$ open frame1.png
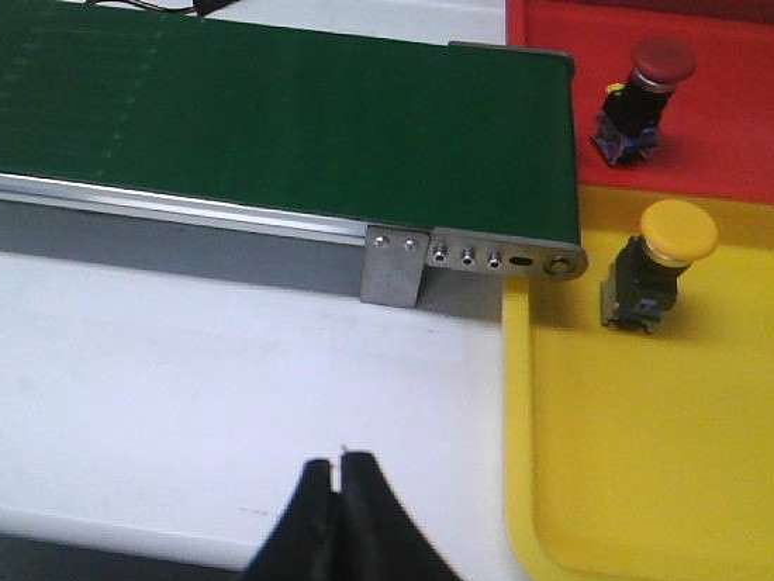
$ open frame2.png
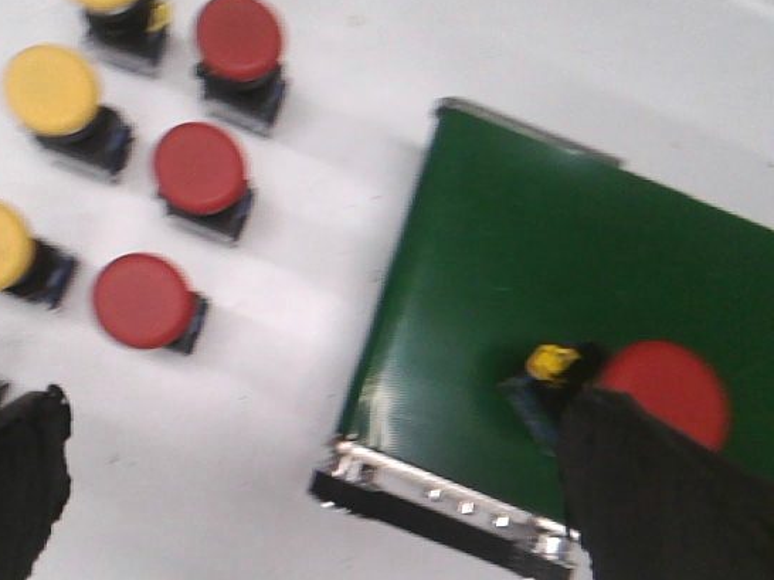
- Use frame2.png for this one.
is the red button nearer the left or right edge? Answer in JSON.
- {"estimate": "left"}
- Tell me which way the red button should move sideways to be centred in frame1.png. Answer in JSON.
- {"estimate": "left"}
